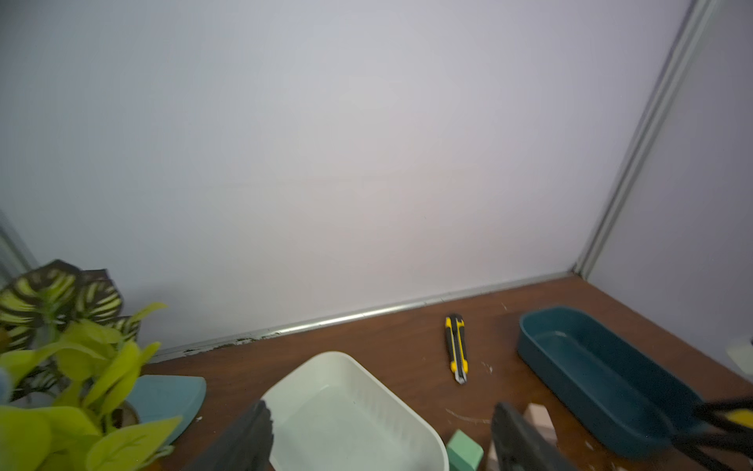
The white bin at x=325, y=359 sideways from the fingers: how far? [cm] left: 8.4 cm
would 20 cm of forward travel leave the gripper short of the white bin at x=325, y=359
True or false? true
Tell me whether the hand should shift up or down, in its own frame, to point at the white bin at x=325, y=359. down
